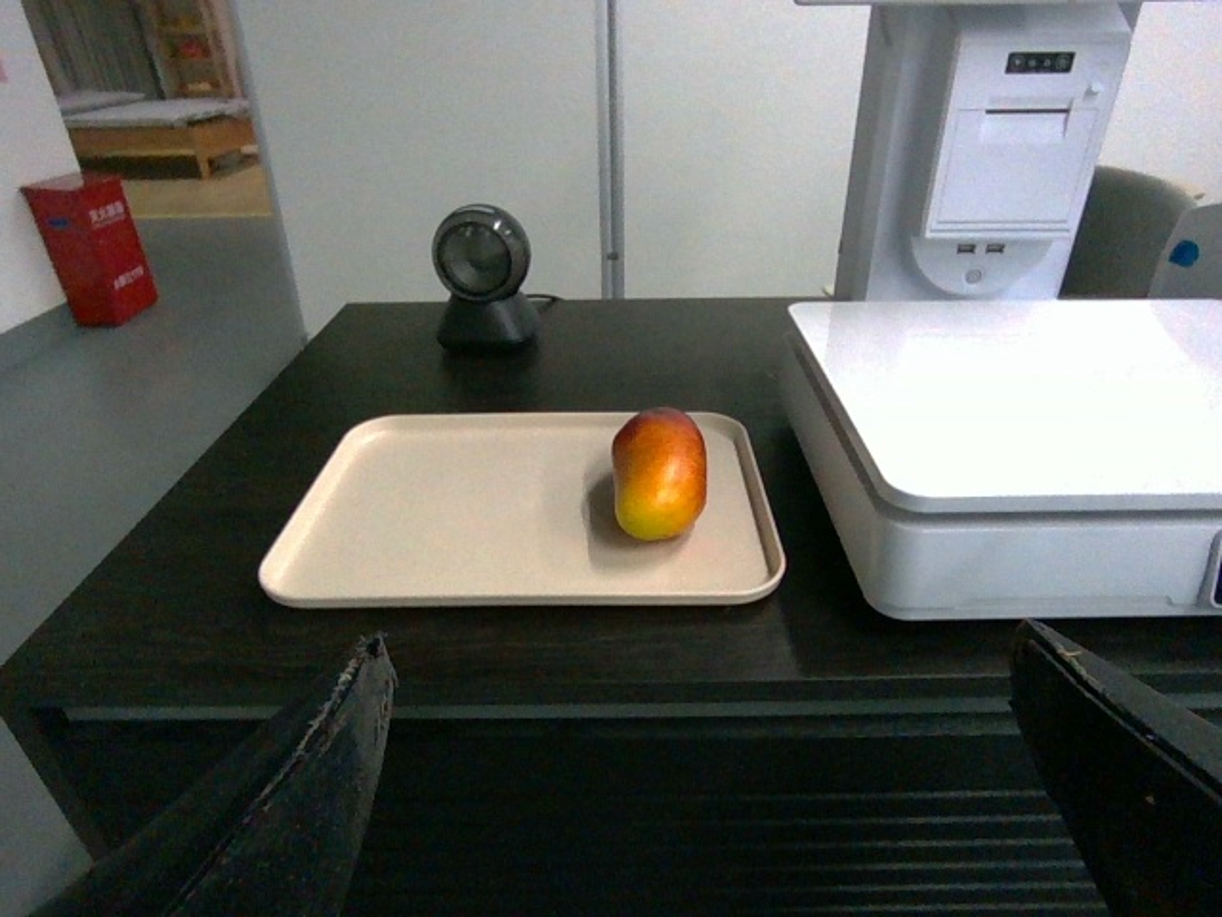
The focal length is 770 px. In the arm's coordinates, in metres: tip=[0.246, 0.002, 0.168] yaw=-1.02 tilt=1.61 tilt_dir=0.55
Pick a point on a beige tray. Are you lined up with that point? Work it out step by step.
Beige tray: pixel (440, 516)
Spot straight below the gripper: below the image
Offset right in the image ≈ -0.127 m
Offset up in the image ≈ 0.351 m
Image right, in the arm's axes = (cos(yaw), sin(yaw)) = (cos(-1.02), sin(-1.02)) = (0.523, -0.852)
Image up, in the arm's axes = (-sin(yaw), cos(yaw)) = (0.852, 0.523)
Move = offset right * image right + offset up * image up = -0.127 * (0.523, -0.852) + 0.351 * (0.852, 0.523) = (0.233, 0.292) m
Goal = tip + move = (0.246, 0.002) + (0.233, 0.292) = (0.479, 0.294) m
Distance to move = sqrt(0.233^2 + 0.292^2) = 0.374 m
Lined up (within 0.02 m)? 0.374 >= 0.02, so no
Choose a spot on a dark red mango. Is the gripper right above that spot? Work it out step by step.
Dark red mango: pixel (657, 474)
Spot straight below the gripper: below the image
Offset right in the image ≈ 0.012 m
Offset up in the image ≈ 0.319 m
Image right, in the arm's axes = (cos(yaw), sin(yaw)) = (cos(-1.02), sin(-1.02)) = (0.523, -0.852)
Image up, in the arm's axes = (-sin(yaw), cos(yaw)) = (0.852, 0.523)
Move = offset right * image right + offset up * image up = 0.012 * (0.523, -0.852) + 0.319 * (0.852, 0.523) = (0.278, 0.157) m
Goal = tip + move = (0.246, 0.002) + (0.278, 0.157) = (0.524, 0.159) m
Distance to move = sqrt(0.278^2 + 0.157^2) = 0.319 m
Lined up (within 0.02 m)? 0.319 >= 0.02, so no
